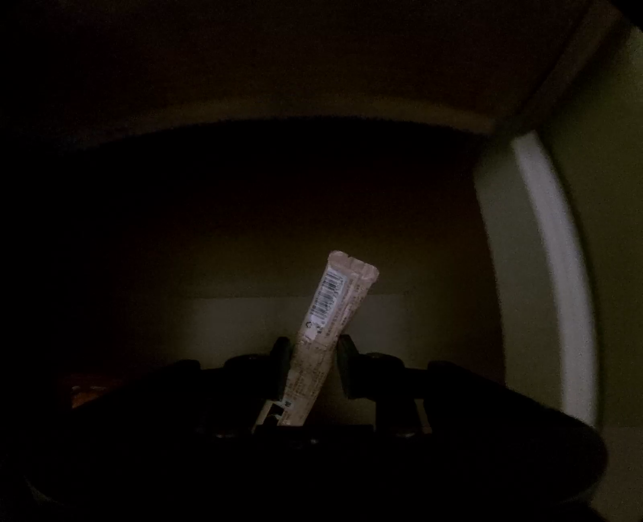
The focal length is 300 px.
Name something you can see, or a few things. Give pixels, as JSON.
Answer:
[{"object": "stick pack", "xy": [321, 321]}]

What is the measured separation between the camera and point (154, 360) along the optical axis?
9.48 inches
